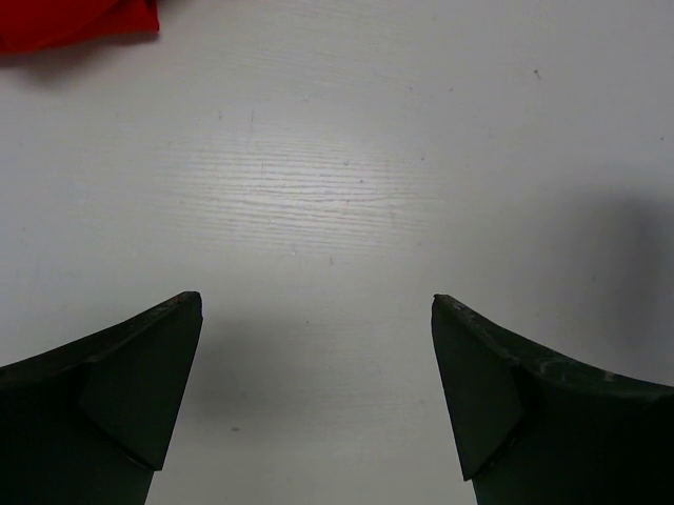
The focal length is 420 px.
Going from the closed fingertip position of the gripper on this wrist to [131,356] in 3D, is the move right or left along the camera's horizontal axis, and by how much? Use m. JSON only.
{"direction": "left", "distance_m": 0.042}

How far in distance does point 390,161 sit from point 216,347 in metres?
0.208

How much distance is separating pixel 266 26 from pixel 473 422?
1.077 ft

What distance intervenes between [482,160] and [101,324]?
0.341 metres

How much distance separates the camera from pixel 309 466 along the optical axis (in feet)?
1.112

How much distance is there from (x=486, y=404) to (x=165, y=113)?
1.003ft

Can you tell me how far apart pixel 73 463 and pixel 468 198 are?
346 mm

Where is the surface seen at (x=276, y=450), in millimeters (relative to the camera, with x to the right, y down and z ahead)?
(-43, 158, 333)

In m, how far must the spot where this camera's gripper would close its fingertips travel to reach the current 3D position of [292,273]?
0.186

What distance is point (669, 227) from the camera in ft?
1.342

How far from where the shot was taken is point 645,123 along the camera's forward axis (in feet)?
1.318

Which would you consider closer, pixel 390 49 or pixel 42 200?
pixel 42 200

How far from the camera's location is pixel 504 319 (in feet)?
1.224

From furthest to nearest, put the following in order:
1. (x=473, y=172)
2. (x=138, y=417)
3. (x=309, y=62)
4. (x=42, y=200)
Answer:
(x=473, y=172) > (x=309, y=62) > (x=42, y=200) > (x=138, y=417)

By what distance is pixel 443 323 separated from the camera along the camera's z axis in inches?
5.22

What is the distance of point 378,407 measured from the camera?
13.78 inches

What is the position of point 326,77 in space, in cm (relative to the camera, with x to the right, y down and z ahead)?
(-0.2, -14.7, 33.8)

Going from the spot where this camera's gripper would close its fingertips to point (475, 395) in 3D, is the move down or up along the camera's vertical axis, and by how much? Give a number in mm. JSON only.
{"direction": "down", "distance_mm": 18}

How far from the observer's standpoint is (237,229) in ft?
1.066

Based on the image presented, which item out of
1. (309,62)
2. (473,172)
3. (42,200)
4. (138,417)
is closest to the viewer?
(138,417)

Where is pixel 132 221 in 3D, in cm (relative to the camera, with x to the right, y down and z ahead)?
(-14.8, -2.6, 31.0)

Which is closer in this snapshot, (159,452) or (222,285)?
(159,452)

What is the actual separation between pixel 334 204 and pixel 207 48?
156mm

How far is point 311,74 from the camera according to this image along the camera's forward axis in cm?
33.5

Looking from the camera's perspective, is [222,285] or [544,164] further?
[544,164]

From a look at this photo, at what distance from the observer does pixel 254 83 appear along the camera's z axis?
326 millimetres

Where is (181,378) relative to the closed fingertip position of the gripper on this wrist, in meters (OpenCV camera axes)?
(-0.042, 0.023, -0.016)
